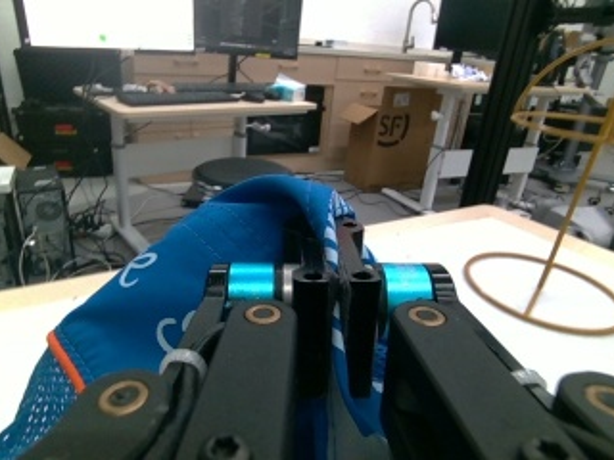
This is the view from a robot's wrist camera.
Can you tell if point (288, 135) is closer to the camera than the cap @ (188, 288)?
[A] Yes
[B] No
[B]
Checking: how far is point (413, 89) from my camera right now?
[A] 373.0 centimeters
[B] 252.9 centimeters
[B]
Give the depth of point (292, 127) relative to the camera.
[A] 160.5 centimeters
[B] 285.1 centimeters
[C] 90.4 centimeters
[B]
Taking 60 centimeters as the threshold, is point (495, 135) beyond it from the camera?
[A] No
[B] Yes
[B]
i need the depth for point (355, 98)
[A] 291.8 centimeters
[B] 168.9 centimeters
[A]
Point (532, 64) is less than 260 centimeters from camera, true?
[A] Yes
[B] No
[A]
